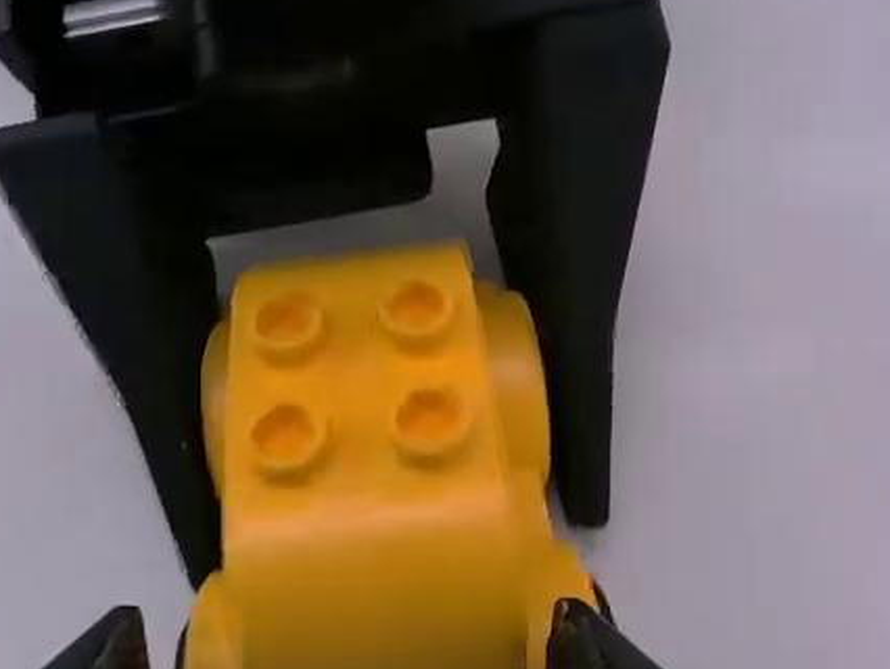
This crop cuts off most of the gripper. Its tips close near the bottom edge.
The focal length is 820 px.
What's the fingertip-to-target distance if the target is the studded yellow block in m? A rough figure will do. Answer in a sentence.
It measures 0.01 meters.
